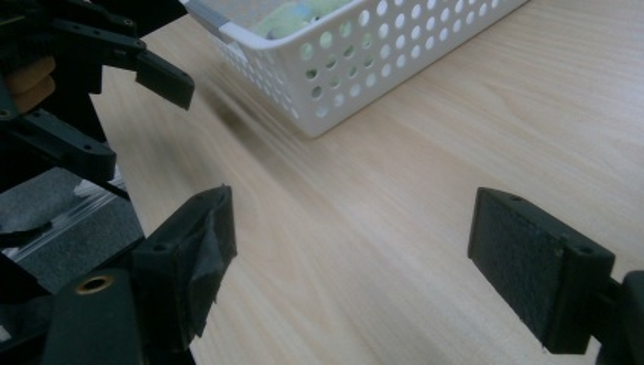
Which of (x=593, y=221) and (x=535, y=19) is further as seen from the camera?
(x=535, y=19)

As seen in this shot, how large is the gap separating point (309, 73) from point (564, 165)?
0.526 feet

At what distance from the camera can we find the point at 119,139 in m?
0.317

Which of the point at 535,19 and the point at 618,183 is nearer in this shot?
the point at 618,183

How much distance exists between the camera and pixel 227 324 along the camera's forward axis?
0.176 meters

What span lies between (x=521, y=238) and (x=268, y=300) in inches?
5.41

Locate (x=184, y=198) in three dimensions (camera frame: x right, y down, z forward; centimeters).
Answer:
(-10.1, 1.2, 24.4)

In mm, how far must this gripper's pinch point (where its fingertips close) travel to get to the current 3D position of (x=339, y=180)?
107

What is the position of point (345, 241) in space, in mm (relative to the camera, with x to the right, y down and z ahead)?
(14, 34, 191)

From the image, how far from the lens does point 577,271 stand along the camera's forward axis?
0.062 m

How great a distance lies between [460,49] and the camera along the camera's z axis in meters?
0.276

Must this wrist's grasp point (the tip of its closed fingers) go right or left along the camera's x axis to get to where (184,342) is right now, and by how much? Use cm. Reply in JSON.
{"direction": "left", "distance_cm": 3.7}

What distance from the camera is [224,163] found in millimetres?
258

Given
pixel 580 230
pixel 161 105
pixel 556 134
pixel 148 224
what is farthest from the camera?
pixel 161 105

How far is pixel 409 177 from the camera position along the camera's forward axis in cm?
20.7

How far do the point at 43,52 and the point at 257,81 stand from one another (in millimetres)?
139

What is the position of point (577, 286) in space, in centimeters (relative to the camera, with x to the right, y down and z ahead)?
(4.9, 2.0, 6.3)

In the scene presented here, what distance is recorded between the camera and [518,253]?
7.7cm

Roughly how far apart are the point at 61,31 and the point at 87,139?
85 mm

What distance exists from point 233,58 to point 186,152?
0.097m

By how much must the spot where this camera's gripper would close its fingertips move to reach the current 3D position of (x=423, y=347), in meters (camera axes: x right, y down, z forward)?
(0.037, 0.068, 0.035)

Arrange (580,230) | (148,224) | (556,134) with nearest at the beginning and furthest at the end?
1. (580,230)
2. (556,134)
3. (148,224)

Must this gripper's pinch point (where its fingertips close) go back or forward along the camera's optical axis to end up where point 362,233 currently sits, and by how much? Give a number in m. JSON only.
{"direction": "forward", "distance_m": 0.078}

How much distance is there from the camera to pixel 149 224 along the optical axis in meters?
0.236

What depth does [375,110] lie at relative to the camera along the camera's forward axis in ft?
0.832

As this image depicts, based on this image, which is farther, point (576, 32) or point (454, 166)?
point (576, 32)
